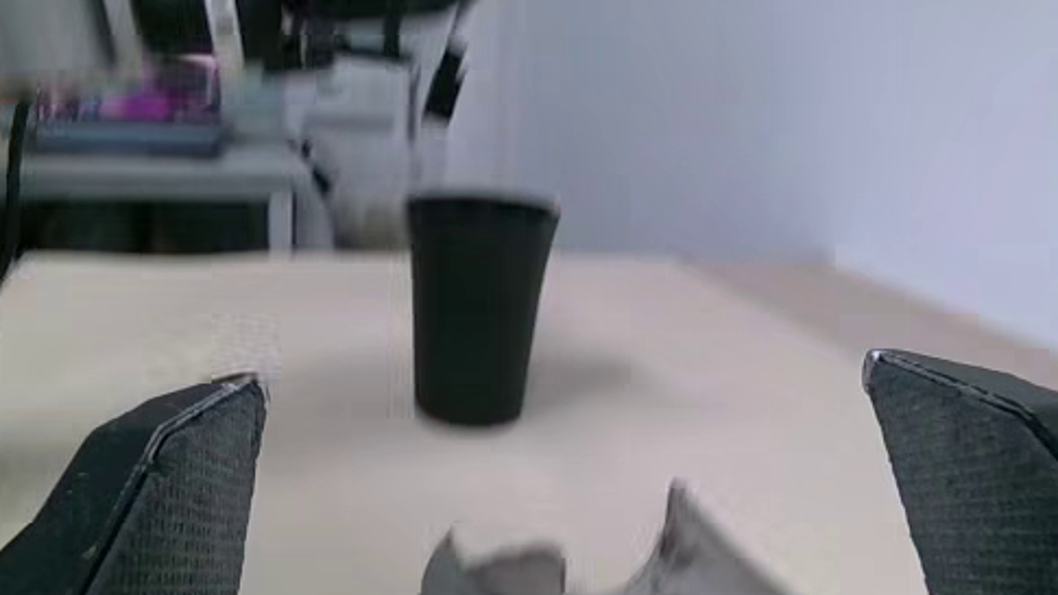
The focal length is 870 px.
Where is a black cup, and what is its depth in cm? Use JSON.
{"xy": [474, 347], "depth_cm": 43.3}
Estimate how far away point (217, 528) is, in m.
0.082
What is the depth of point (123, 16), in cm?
34.7
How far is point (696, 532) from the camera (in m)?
0.307
